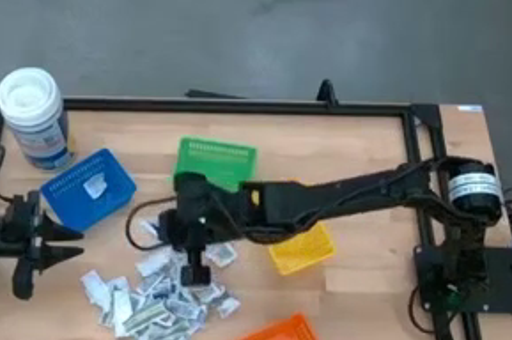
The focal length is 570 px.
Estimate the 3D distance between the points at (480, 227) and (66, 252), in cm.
60.8
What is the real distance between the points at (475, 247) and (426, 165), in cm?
21.1
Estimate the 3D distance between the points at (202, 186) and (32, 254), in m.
0.30
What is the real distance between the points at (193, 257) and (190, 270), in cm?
2.8
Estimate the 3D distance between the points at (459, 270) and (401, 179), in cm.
29.4
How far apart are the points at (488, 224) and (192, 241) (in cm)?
40.1
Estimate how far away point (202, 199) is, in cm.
78.0
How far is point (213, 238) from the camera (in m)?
0.86
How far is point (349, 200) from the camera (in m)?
0.73
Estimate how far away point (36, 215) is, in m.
0.95
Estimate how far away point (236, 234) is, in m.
0.83
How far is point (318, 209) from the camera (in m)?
0.76
